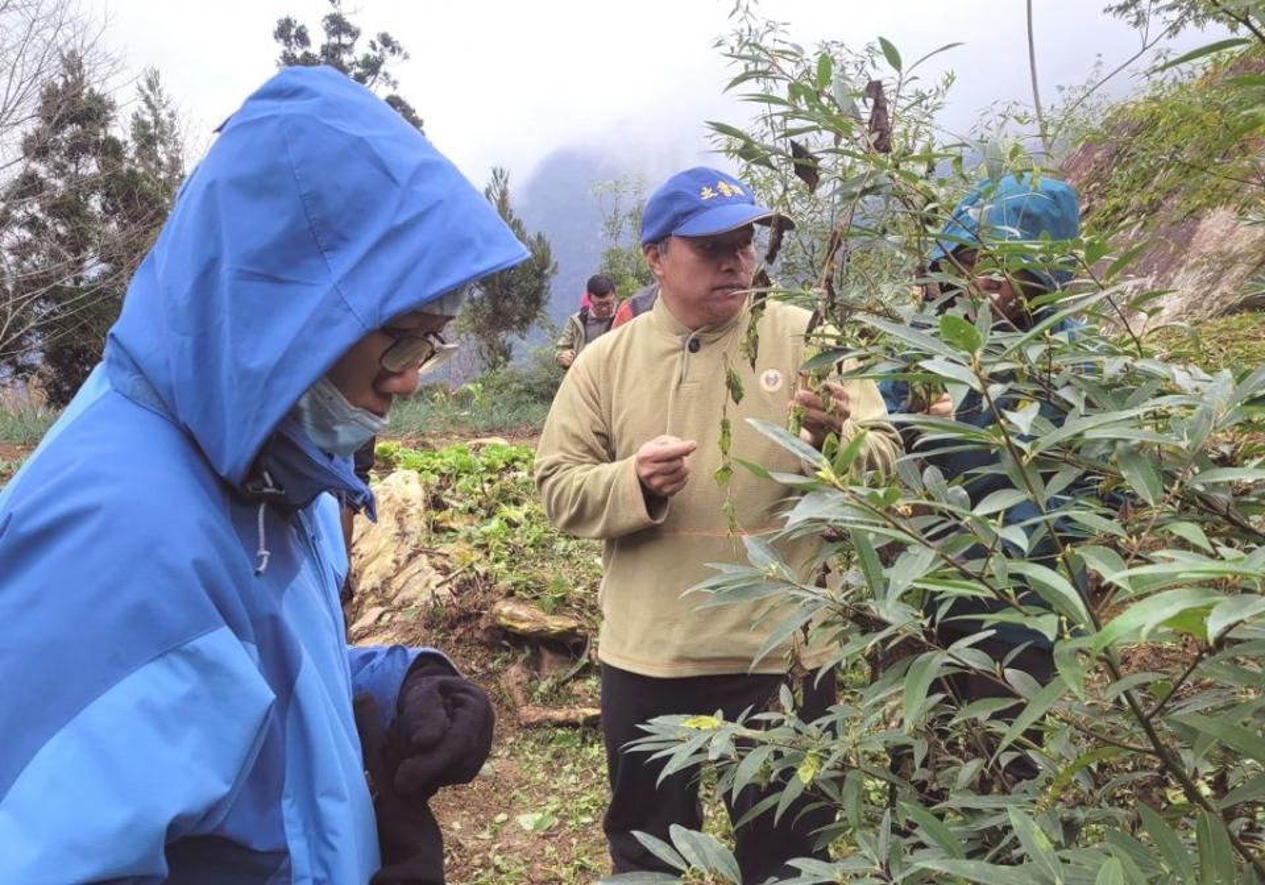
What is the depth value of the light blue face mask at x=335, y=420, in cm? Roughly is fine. Approx. 101 centimetres.
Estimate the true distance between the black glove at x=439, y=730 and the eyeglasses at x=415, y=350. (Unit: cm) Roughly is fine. Approx. 38 centimetres.
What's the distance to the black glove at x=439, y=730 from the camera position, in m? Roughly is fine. Approx. 1.12 metres.
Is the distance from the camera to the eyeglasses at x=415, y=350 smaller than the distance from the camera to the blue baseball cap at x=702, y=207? Yes.
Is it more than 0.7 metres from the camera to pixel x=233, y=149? Yes.
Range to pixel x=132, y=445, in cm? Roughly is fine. Approx. 89 centimetres.
